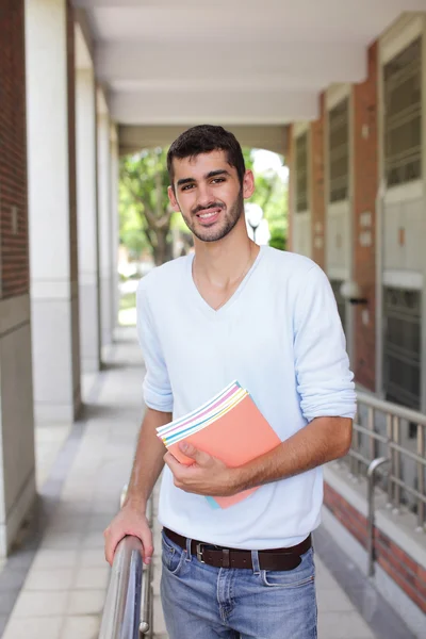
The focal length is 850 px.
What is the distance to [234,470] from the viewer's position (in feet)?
5.26

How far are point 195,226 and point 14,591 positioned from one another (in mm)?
3250

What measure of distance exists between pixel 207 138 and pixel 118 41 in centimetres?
1045

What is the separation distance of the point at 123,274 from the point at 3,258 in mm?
44638

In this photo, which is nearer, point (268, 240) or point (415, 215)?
point (415, 215)

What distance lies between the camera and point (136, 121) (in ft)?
57.0

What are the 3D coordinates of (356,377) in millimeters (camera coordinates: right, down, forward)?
(2225, 902, 13281)

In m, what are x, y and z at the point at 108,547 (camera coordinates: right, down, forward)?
(-0.21, 0.46, 1.72)

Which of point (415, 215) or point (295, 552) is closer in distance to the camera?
point (295, 552)

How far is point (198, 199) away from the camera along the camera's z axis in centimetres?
177

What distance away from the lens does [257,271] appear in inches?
70.0

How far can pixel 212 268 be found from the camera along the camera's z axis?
6.03 feet

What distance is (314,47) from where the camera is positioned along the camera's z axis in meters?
11.4

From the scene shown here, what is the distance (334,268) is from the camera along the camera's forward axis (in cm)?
1466

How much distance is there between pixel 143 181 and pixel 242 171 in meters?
29.4

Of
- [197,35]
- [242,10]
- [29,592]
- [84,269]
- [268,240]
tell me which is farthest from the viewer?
[268,240]

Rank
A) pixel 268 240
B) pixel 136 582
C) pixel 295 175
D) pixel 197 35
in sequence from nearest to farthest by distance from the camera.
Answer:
1. pixel 136 582
2. pixel 197 35
3. pixel 295 175
4. pixel 268 240

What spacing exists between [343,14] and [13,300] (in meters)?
5.80

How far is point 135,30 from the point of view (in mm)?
10867

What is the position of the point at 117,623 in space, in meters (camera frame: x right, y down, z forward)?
(-0.15, 0.47, 1.32)

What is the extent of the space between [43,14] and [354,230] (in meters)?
6.32

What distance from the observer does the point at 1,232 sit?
5.20 metres
